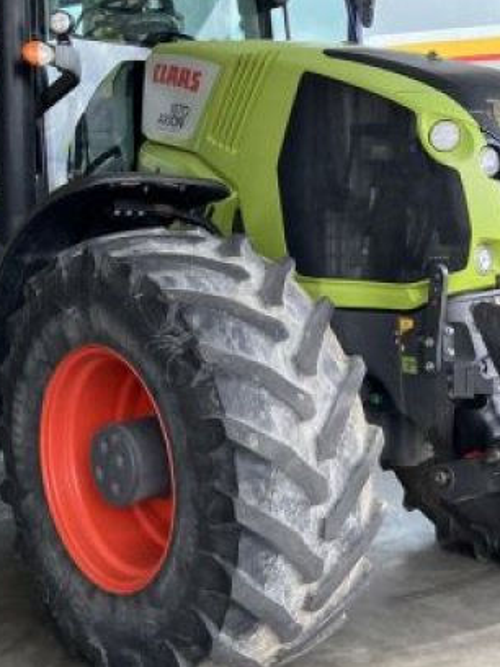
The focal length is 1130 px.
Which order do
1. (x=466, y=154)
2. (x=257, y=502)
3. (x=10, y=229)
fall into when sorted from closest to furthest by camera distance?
1. (x=257, y=502)
2. (x=466, y=154)
3. (x=10, y=229)

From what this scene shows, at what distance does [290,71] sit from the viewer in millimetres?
3030

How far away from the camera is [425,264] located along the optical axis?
9.40 ft

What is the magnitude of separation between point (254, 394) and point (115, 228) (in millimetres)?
1039

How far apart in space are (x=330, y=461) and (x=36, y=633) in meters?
1.16

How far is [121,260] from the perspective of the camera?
270 centimetres

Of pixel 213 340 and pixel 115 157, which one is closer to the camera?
pixel 213 340

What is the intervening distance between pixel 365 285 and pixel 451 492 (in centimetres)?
59

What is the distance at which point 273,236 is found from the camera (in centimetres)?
307

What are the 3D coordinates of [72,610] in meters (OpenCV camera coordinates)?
(-0.45, 0.70, 2.86)

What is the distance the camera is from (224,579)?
2.44 meters

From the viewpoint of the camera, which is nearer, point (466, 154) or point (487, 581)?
point (466, 154)

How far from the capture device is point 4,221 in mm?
3429

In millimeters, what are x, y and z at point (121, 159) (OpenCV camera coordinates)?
(-405, -549, 3526)

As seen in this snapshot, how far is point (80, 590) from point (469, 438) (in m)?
1.15

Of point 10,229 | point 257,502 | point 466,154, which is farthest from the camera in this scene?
point 10,229

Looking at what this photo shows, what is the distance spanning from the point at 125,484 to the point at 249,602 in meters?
0.49

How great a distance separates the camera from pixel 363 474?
8.25ft

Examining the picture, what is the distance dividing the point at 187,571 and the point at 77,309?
72 centimetres

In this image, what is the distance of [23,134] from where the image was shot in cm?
337

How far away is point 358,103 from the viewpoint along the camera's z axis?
2932 mm

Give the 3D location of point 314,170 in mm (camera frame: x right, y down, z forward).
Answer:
(172, -435, 2996)
